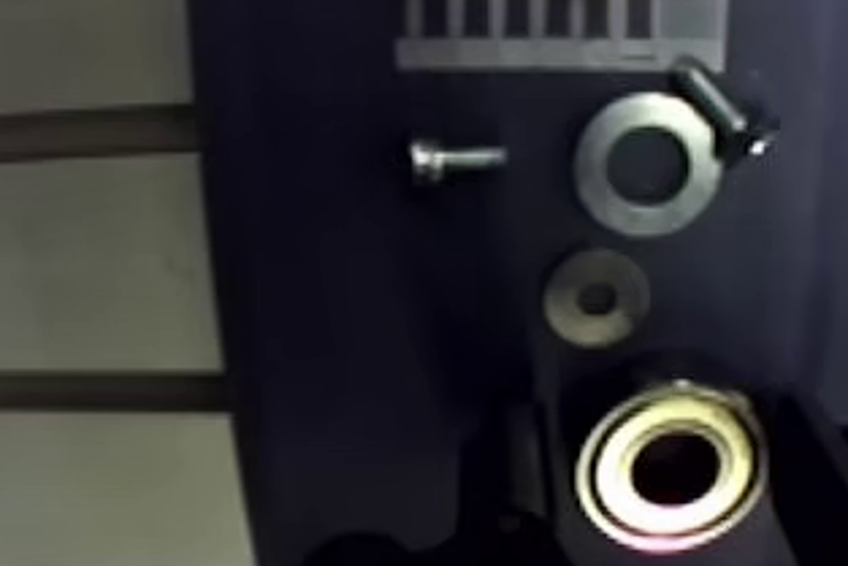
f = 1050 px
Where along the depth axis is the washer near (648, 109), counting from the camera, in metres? 0.154 metres.
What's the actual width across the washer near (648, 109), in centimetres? 2.3 centimetres.
